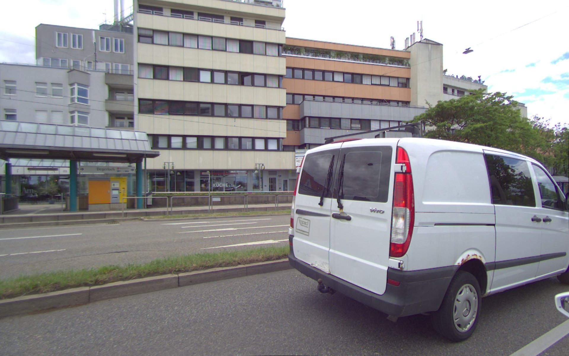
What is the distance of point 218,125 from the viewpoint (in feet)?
114

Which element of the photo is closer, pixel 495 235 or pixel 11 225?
pixel 495 235

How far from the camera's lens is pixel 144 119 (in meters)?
32.6

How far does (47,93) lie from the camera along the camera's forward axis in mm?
31226

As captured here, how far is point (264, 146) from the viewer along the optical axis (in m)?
36.5

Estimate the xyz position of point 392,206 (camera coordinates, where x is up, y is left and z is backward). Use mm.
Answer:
(-197, -837, -2309)

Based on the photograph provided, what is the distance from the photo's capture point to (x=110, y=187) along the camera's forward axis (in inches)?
716

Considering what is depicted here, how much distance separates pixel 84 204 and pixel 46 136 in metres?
4.33

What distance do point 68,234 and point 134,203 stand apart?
35.7 feet

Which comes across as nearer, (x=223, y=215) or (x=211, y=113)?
(x=223, y=215)

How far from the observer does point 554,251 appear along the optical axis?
13.7 feet

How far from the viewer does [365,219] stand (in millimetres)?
2360

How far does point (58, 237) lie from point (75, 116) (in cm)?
2942

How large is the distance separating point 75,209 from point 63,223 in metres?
5.76

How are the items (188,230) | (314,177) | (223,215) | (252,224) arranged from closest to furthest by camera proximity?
(314,177), (188,230), (252,224), (223,215)

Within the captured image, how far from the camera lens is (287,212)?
10.8ft

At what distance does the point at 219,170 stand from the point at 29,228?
87.6ft

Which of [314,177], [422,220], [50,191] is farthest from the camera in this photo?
[50,191]

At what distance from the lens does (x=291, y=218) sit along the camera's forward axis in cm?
329

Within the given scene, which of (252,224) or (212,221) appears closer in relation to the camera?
(252,224)

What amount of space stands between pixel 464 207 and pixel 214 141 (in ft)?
113

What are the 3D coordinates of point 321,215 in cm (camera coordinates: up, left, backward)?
(-32, -33, -280)

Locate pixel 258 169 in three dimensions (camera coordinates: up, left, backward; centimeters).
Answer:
(119, 332, -3412)
